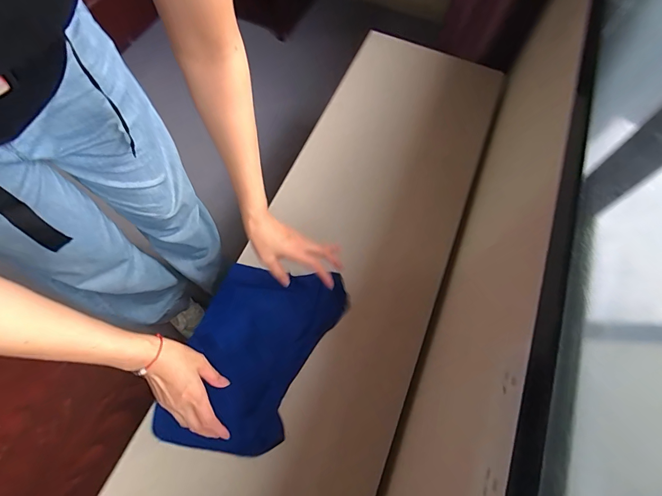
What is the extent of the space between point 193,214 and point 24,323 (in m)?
0.512

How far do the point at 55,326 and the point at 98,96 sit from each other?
0.353m

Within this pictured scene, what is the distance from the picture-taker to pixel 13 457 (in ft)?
3.131

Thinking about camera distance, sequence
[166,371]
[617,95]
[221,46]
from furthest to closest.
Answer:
[617,95], [166,371], [221,46]

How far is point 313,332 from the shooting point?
0.681m

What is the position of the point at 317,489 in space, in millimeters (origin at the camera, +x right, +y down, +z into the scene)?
(-21, 377, 561)

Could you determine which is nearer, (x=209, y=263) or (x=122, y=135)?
(x=122, y=135)

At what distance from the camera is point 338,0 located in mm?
1607

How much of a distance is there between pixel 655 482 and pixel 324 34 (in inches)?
71.81

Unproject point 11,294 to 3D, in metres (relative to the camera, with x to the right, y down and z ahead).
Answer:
(-0.316, 0.046, 0.357)

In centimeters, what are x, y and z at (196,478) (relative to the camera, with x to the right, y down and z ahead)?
(-21.5, 36.9, 57.6)

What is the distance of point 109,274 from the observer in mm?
744

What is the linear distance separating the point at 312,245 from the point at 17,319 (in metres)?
0.369

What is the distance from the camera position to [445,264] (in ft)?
2.725

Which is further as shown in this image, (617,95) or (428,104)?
(428,104)

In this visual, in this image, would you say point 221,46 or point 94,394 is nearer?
point 221,46

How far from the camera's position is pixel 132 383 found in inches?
41.28

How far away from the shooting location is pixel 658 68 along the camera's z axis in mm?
501

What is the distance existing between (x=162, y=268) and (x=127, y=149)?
15.33 inches

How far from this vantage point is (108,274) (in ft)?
2.440

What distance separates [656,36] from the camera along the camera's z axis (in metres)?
0.541

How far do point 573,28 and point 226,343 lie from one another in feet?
3.177

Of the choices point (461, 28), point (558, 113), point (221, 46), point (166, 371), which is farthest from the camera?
point (461, 28)
